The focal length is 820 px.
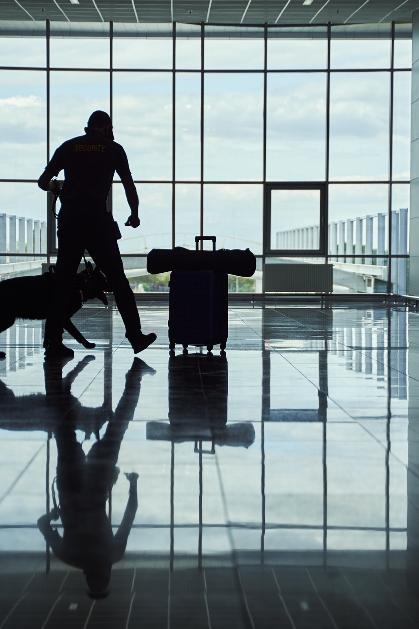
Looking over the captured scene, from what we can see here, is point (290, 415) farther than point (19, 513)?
Yes

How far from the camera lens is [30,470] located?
8.82ft

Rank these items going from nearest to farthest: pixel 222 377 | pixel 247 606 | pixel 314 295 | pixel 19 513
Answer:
pixel 247 606 → pixel 19 513 → pixel 222 377 → pixel 314 295

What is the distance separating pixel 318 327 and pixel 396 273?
330 inches

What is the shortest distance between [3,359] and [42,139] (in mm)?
12355

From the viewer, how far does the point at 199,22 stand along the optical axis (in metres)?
17.3

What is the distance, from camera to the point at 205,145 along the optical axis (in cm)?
1789

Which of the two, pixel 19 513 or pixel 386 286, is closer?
pixel 19 513

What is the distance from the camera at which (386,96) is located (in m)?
17.7

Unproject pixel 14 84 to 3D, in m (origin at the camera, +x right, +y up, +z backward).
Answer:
(-4.19, 4.94, -17.49)

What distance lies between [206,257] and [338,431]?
3.40m

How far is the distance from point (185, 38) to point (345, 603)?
17318mm

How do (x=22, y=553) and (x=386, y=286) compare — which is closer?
(x=22, y=553)

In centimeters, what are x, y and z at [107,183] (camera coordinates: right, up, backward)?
(-77, 100, -622)

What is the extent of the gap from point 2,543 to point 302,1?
49.1 ft

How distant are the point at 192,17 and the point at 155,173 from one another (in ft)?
10.9

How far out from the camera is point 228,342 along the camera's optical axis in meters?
7.81

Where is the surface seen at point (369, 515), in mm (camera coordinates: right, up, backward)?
(434, -545, -2226)

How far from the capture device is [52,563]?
1.85 m

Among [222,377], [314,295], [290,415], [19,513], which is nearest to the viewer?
[19,513]

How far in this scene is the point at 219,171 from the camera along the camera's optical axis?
58.8 ft

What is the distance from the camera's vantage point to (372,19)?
55.1 ft

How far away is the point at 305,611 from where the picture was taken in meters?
1.61
